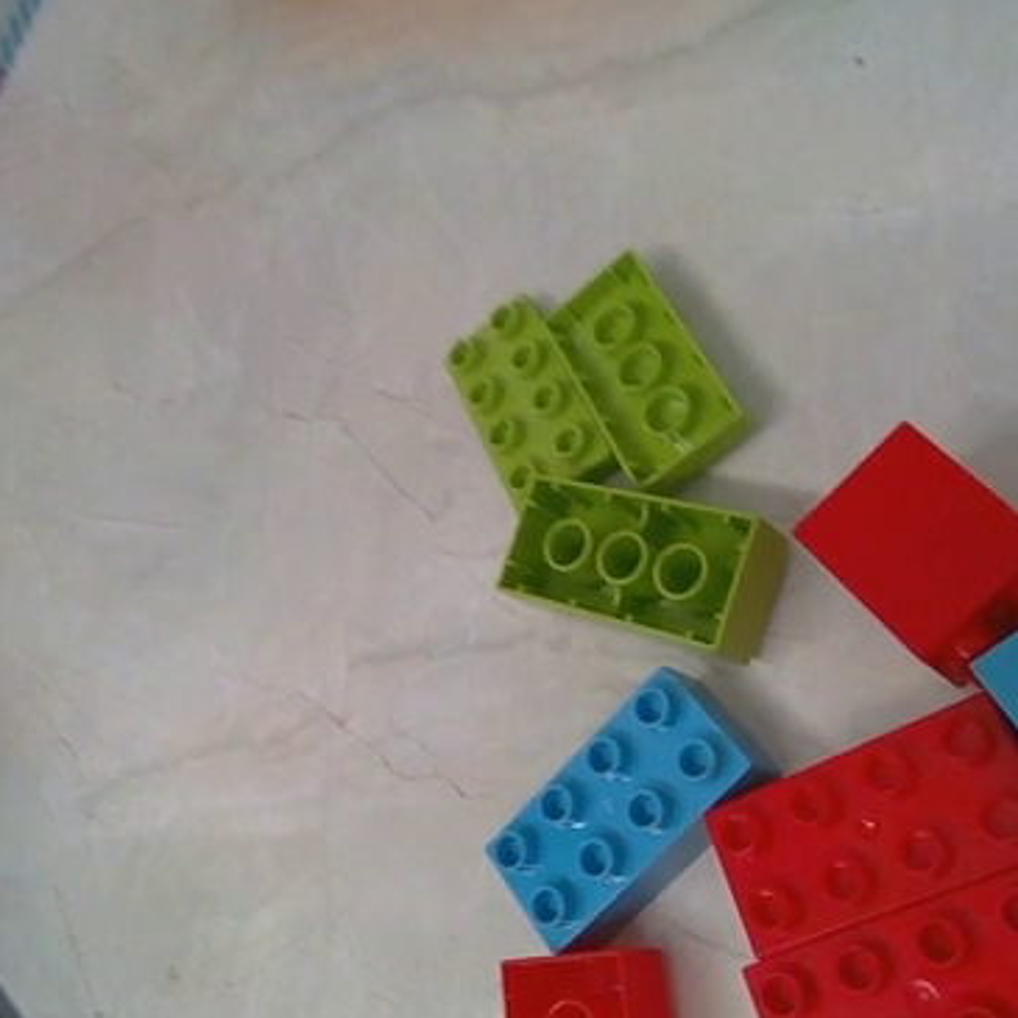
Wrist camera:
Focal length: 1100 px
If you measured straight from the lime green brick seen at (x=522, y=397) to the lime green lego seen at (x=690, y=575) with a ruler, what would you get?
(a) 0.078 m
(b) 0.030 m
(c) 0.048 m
a
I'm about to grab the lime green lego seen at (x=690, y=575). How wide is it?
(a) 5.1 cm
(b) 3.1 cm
b
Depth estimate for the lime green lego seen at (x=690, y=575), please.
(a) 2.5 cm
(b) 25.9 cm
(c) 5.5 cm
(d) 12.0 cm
b
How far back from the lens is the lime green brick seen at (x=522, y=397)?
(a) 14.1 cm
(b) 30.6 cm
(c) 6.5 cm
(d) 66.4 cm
b
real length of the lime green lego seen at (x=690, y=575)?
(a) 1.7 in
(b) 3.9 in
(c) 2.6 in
c
